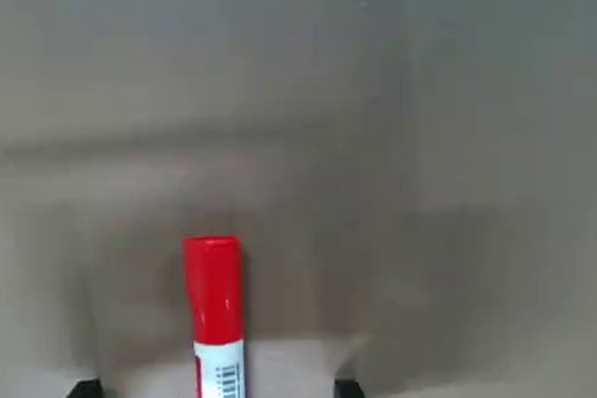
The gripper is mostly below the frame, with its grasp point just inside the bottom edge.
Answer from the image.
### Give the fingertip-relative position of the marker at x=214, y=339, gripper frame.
0.1 cm to the left, then 2.7 cm up, then 2.0 cm back.

